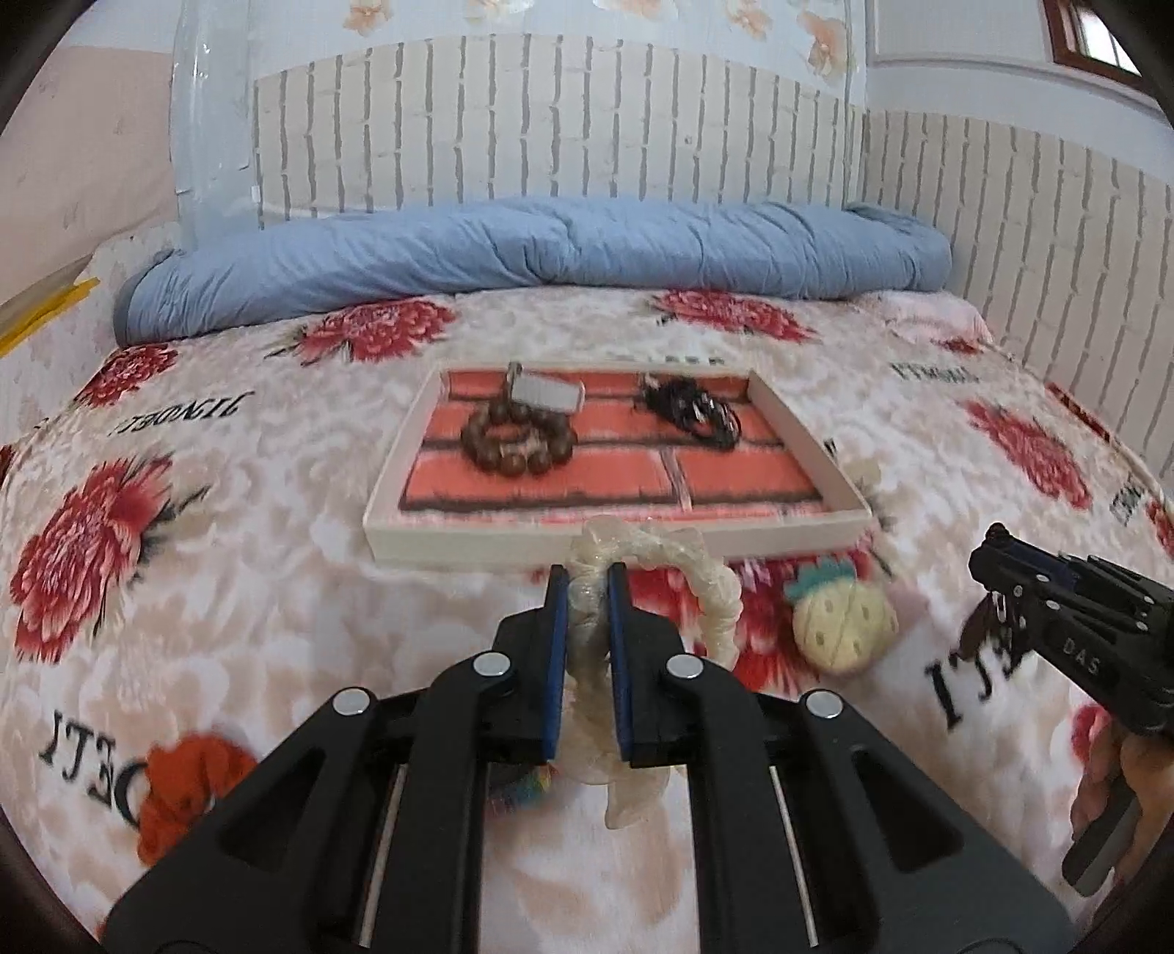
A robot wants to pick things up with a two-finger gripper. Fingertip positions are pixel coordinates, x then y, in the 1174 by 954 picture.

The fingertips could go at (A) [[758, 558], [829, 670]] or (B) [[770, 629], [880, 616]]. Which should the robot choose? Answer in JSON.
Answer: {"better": "B", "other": "finger_hits_object"}

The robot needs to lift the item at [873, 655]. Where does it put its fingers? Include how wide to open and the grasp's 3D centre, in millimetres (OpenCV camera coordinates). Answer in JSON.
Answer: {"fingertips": [[790, 571], [869, 680]], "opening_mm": 88, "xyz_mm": [142, 91, 228]}

